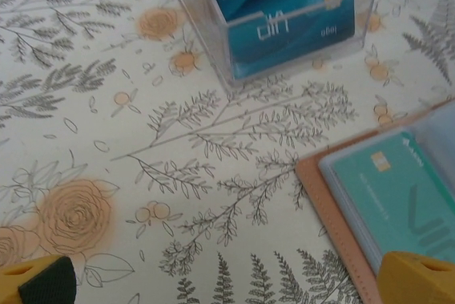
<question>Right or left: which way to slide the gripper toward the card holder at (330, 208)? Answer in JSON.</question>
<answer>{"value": "right"}</answer>
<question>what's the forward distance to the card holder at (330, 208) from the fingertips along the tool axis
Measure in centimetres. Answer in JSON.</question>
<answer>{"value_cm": 7.8}</answer>
